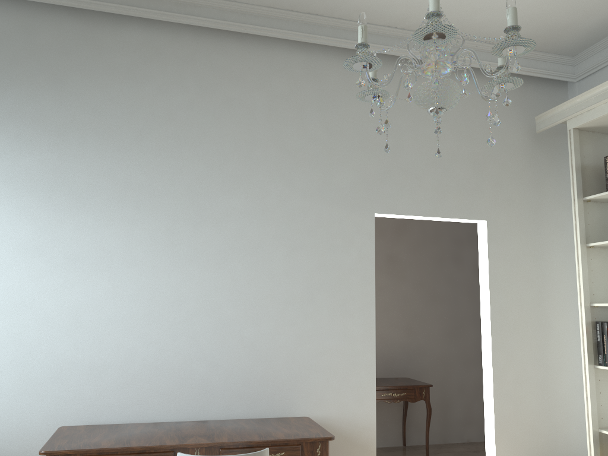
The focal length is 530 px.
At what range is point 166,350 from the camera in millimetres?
3221

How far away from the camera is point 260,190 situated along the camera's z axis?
139 inches

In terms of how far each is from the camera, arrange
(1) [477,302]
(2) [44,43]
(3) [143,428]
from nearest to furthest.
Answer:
(3) [143,428] < (2) [44,43] < (1) [477,302]

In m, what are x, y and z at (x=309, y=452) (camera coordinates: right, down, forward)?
(0.03, 1.17, 2.75)

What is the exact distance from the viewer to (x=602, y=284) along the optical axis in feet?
12.0

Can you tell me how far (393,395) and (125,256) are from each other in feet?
8.94

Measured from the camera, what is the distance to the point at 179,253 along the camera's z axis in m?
3.32

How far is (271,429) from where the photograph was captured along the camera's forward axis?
2923 millimetres

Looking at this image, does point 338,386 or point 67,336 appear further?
point 338,386

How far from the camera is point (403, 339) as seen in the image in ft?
17.6

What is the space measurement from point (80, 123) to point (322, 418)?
7.94 ft

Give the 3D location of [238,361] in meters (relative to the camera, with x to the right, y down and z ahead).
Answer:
(-0.41, 0.85, 3.32)

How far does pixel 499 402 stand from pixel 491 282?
0.85 metres

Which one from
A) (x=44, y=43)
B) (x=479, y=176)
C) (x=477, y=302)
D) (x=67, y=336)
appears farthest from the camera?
(x=477, y=302)

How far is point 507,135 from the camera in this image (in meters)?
4.11

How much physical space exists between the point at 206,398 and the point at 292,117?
1.93 meters

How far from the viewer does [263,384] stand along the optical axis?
3.34 metres

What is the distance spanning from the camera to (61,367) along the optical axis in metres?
3.06

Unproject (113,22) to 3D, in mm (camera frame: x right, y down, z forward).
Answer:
(-1237, -1334, 3424)

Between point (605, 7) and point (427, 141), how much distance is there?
1.43m

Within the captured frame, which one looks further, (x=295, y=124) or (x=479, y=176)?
(x=479, y=176)

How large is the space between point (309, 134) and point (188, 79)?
34.9 inches

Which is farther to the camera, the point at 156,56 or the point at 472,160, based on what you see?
the point at 472,160
